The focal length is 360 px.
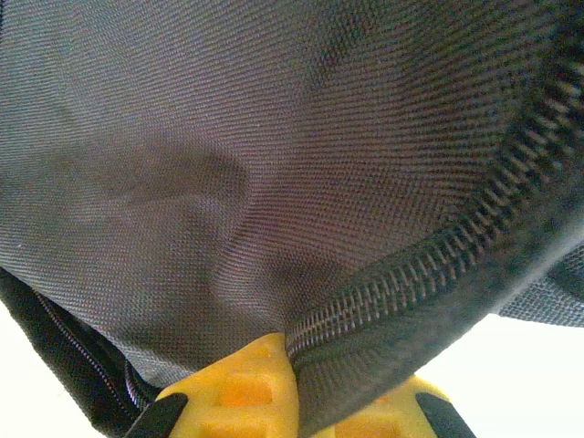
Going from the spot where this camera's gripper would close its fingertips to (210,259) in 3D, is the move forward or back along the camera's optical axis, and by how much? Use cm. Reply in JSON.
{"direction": "forward", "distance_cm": 2.7}

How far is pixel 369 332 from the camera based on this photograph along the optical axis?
7.2 cm

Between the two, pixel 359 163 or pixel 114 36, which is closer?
pixel 359 163

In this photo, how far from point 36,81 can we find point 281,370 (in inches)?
5.94

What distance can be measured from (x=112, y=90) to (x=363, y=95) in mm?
98

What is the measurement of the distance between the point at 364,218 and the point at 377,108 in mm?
26

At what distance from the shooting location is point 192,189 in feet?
0.409

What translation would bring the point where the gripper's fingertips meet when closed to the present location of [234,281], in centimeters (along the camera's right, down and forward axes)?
(-2.0, -1.6, 2.2)

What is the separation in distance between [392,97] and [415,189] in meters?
0.022

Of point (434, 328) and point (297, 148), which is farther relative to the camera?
point (297, 148)

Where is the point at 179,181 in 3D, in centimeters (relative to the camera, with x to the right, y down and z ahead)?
(-4.0, -1.5, 12.7)

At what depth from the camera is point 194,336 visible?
119mm

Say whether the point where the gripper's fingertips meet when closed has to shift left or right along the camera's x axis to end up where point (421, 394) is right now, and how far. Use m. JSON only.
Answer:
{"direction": "right", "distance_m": 0.020}

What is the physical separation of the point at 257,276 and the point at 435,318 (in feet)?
0.188

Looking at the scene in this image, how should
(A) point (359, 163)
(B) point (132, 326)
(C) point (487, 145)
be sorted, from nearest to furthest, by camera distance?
(C) point (487, 145) → (A) point (359, 163) → (B) point (132, 326)

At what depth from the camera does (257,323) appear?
0.111 m

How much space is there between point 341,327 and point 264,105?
67 millimetres

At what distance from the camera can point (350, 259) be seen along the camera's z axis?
8.9 centimetres

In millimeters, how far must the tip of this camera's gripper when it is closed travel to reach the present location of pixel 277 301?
18

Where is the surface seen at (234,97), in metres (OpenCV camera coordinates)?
(-0.017, -0.038, 0.110)

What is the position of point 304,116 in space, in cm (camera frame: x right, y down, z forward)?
(0.3, -3.0, 10.0)

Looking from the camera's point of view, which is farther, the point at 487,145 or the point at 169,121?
the point at 169,121

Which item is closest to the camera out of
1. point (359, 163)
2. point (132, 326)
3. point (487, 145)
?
point (487, 145)

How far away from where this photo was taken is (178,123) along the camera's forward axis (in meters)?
0.123

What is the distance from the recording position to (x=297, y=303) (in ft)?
0.333

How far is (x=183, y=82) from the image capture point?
0.117m

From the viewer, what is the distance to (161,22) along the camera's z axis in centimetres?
11.5
